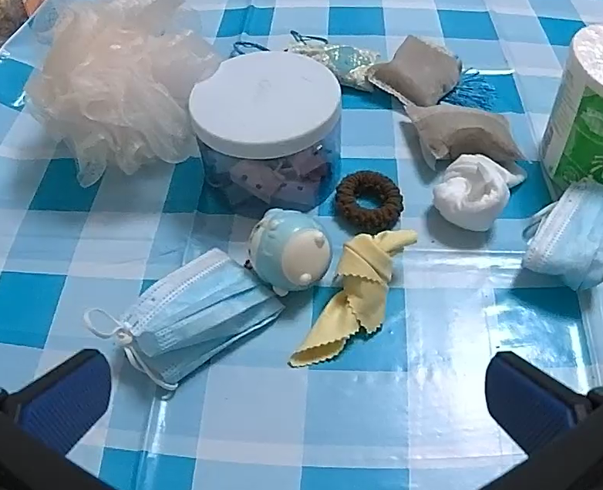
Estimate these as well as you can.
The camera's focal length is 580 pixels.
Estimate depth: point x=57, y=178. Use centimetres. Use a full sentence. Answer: Measured from the camera, point x=57, y=178 is 42.3 cm away.
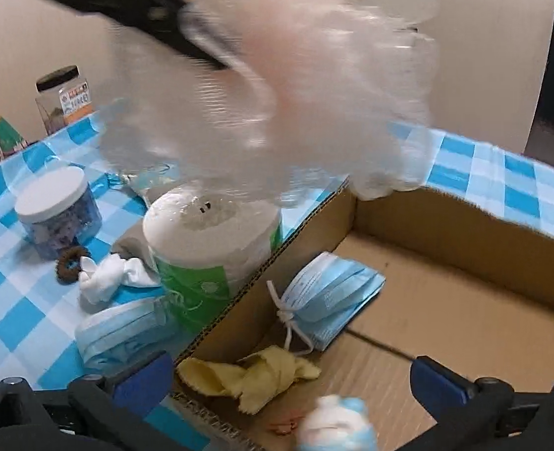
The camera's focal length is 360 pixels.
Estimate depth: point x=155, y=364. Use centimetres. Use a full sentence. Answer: Measured from the camera, point x=155, y=364 is 11.2 cm away.
